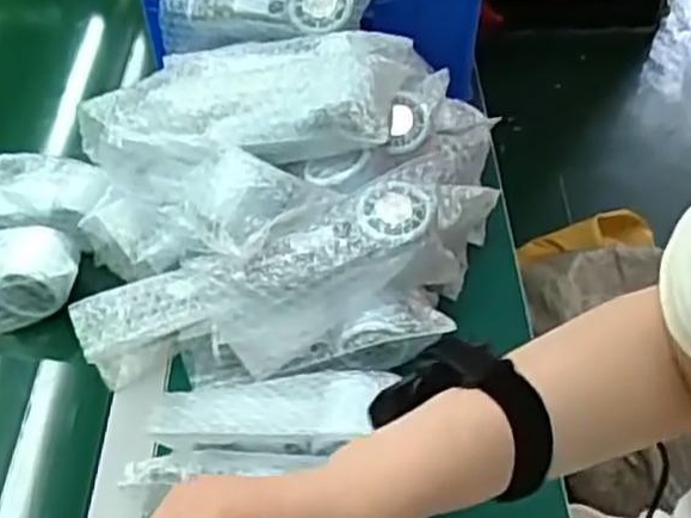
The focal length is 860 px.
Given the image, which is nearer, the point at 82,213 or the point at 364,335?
the point at 364,335

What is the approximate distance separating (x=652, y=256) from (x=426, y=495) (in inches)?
37.43

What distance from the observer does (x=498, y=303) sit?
0.732 m

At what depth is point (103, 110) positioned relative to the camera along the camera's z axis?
751mm

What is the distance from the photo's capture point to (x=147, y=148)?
2.289ft

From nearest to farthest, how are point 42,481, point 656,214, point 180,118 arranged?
point 42,481 < point 180,118 < point 656,214

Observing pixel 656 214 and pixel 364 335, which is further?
pixel 656 214

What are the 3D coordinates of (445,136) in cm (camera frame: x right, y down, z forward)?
(9.1, -11.1, 77.8)

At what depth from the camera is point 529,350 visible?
1.355 ft

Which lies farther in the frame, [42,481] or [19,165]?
[19,165]

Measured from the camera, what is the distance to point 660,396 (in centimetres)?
40.6

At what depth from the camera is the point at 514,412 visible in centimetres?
38.9

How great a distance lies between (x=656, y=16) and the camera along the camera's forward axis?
86.27 inches

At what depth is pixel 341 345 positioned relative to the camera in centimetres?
65.1

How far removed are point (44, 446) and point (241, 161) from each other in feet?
0.851

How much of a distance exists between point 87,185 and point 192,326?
17.6 cm

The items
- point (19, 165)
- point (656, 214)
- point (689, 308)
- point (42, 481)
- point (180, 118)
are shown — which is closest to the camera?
point (689, 308)

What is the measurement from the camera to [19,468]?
642mm

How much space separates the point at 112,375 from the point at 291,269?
0.180 m

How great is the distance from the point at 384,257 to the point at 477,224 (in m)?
0.167

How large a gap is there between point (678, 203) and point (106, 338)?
60.40 inches

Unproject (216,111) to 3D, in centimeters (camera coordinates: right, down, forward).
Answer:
(-10.4, -11.9, 69.6)

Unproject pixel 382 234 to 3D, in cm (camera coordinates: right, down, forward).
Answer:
(2.7, -1.8, 63.8)
